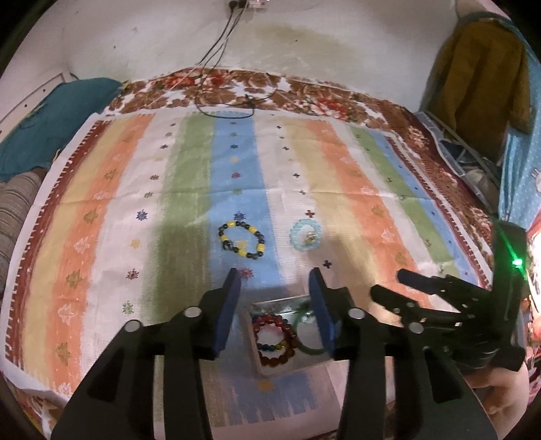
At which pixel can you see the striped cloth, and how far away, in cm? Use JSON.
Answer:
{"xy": [189, 190], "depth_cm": 39.6}

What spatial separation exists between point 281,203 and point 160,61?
2.960 ft

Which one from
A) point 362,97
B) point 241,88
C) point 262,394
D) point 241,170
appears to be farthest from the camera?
point 362,97

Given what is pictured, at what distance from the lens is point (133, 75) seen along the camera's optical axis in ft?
2.048

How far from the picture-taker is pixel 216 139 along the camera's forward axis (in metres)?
0.514

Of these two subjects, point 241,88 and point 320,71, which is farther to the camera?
point 320,71

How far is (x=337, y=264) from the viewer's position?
0.356 m

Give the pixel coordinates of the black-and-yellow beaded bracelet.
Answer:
(242, 240)

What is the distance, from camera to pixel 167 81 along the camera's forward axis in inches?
26.25

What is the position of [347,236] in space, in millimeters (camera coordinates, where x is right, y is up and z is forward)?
(148, -26, 400)

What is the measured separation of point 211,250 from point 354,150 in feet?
1.865

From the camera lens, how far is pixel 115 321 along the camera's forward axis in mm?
211

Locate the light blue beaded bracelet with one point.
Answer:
(306, 234)

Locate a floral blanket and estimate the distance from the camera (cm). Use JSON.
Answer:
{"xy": [304, 91], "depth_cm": 78.8}

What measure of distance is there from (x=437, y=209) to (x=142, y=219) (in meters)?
0.838

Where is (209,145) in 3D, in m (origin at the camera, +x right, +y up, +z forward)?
(-0.167, 0.204, 0.496)

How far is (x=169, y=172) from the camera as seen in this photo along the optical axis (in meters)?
0.414

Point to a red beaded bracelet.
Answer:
(276, 338)

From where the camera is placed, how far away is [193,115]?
57.9 cm

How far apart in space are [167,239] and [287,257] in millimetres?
207

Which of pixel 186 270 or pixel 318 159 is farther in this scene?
pixel 318 159

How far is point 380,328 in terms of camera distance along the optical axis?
66 millimetres
